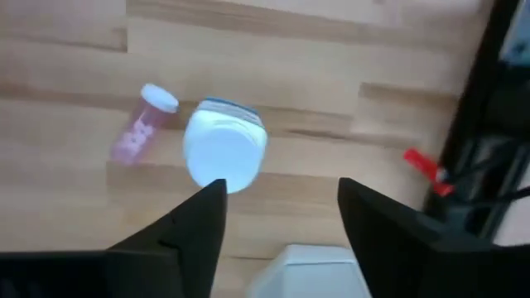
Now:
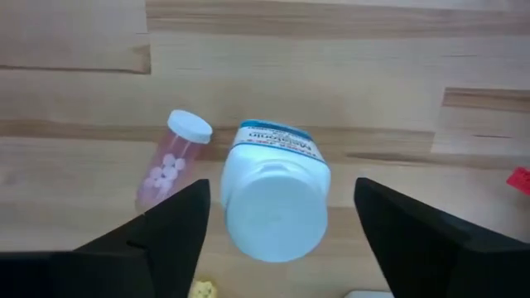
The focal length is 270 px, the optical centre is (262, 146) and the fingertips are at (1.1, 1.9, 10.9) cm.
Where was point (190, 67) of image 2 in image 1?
[162, 49]
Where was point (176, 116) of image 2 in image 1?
[148, 89]
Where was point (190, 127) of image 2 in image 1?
[160, 99]
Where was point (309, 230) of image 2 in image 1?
[244, 167]
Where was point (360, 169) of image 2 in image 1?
[295, 142]
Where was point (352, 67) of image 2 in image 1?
[293, 61]
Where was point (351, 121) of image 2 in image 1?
[290, 103]
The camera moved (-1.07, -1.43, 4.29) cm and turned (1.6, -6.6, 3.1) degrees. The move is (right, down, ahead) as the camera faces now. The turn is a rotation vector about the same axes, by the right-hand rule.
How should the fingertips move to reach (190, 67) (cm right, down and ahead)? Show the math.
Same point in image 1: (162, 49)
Lens distortion: small
With the camera's turn undone = (162, 49) rotated by (-1.6, 6.6, -3.1) degrees = (192, 65)
Disparity in x = 192 - 190 = 2 px, too small to triangulate
Depth: about 16.3 cm
Right of the camera = (x - centre x) * depth / focal length = (190 - 262) * 16.3 / 270 = -4.3 cm
Down from the camera = (y - centre y) * depth / focal length = (67 - 146) * 16.3 / 270 = -4.8 cm
Offset = (right, down, depth) - fingertips = (-4.3, -4.8, 16.3) - (1.1, 1.9, 10.9) = (-5.4, -6.7, 5.4) cm
Is that point where the fingertips would close? no
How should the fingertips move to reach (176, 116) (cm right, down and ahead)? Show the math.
Same point in image 1: (148, 89)
Lens distortion: small
With the camera's turn undone = (148, 89) rotated by (-1.6, 6.6, -3.1) degrees = (181, 104)
Disparity in y = 104 - 116 = -12 px
Pixels from centre = 104 - 146 = -42 px
Depth = (focal length * move down - pixels from centre * move ahead) / disparity = (270 * (-1.43) - (-42) * 4.29) / (-12) = (-386.1 - (-180.18)) / (-12) = -205.92 / (-12) = 17.2 cm
Right of the camera = (x - centre x) * depth / focal length = (176 - 262) * 17.2 / 270 = -5.5 cm
Down from the camera = (y - centre y) * depth / focal length = (116 - 146) * 17.2 / 270 = -1.9 cm
Offset = (right, down, depth) - fingertips = (-5.5, -1.9, 17.2) - (1.1, 1.9, 10.9) = (-6.6, -3.8, 6.3) cm
Is that point where the fingertips would close? no
